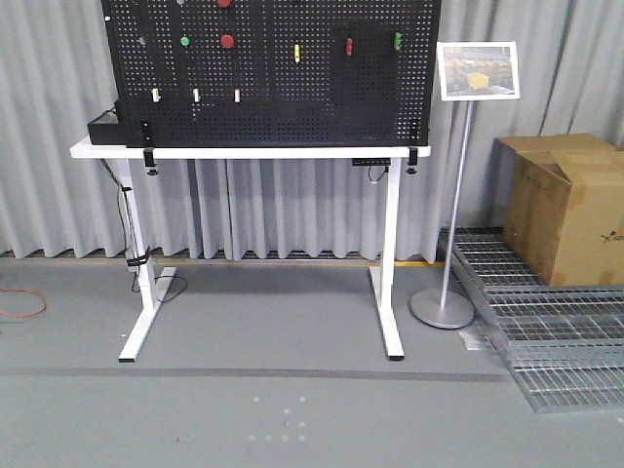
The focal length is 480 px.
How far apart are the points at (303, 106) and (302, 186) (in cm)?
89.5
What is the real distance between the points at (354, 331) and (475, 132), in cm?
116.1
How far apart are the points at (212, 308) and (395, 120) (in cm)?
122.1
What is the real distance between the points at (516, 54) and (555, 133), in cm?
43.5
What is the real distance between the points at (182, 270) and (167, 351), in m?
0.659
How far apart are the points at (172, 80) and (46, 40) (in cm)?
107.3
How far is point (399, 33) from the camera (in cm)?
145.4
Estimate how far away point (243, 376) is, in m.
1.839
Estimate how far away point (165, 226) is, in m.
2.502
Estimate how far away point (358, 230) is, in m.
2.497
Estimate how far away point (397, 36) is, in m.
1.444
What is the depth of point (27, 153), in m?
2.331
